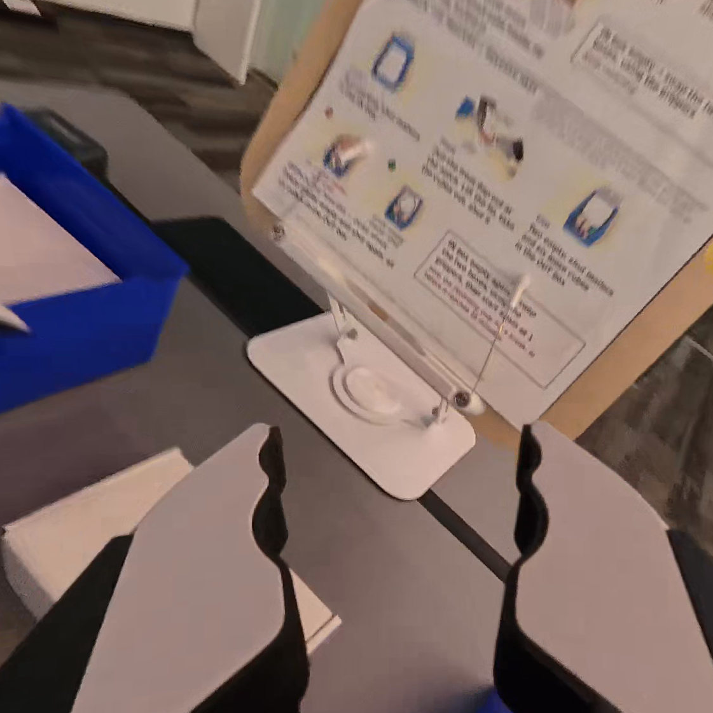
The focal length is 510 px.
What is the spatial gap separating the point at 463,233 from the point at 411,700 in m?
0.330

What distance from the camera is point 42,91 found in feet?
2.399

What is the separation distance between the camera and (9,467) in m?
0.350

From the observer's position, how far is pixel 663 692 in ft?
0.177

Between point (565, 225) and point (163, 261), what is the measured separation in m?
0.293

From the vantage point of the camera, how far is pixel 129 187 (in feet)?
2.144

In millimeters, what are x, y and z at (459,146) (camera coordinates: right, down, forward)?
(73, -138, 378)

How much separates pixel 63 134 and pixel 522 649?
2.048 ft

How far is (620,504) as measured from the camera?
0.089 metres

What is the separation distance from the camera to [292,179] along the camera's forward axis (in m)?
0.430

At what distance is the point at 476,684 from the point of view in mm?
341

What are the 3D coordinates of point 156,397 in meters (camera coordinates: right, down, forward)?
(-0.161, 0.038, 0.440)

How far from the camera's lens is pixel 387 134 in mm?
402

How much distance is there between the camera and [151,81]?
2.839 metres

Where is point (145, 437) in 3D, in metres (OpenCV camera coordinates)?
(-0.159, 0.066, 0.406)
